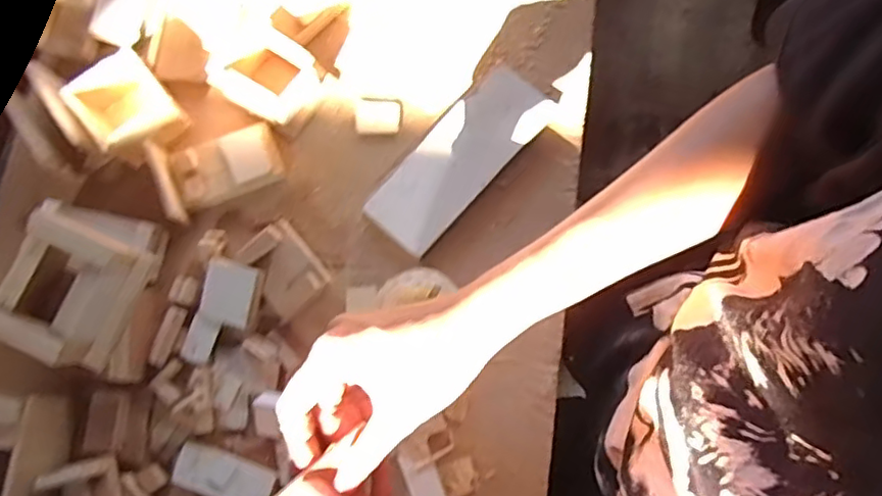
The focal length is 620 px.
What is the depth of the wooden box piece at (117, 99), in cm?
55.1
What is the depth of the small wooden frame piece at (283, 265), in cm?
53.7
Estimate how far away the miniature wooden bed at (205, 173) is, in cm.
55.4
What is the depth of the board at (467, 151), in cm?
56.1
